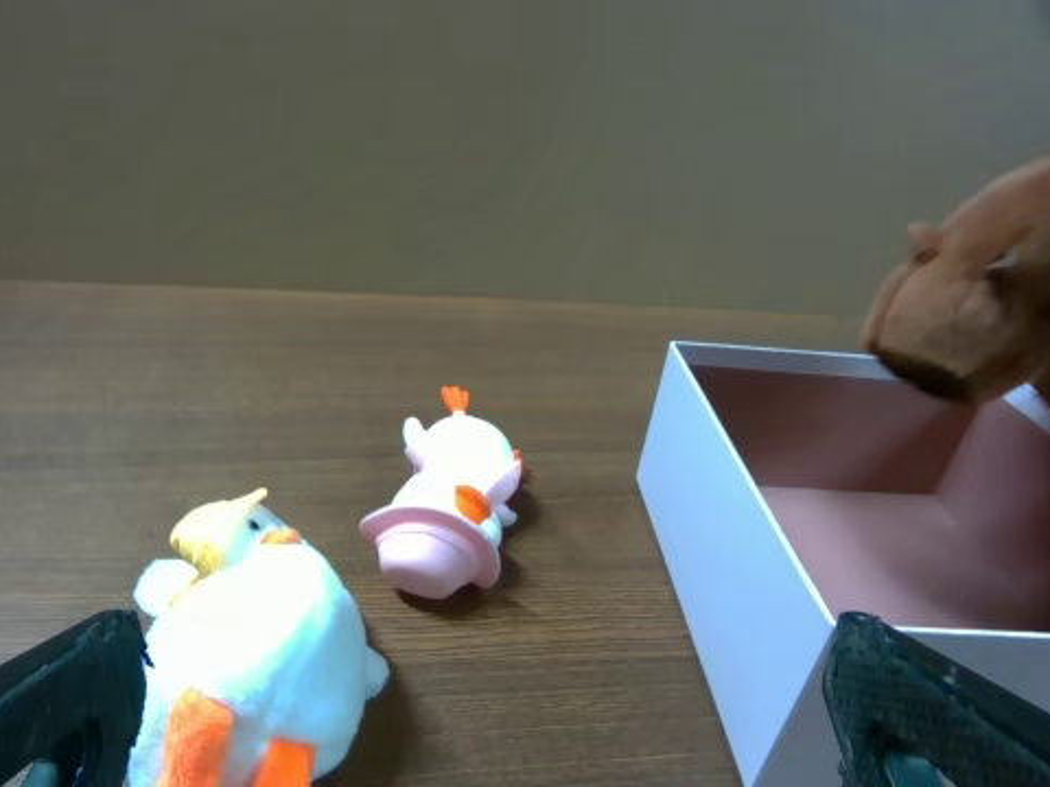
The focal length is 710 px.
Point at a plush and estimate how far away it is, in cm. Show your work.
Position in the image: (1000, 315)
Opposite edges: (1020, 384), (1035, 162)
Apparent size = √((1035 − 1020)² + (384 − 162)²) = 223 px
Real size ≈ 7.8 cm
Depth = focal length × real size / apparent size = 710 × 7.8 / 223 = 24.8 cm
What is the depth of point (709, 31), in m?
0.54
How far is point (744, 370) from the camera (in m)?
0.38
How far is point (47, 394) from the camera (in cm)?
43.8
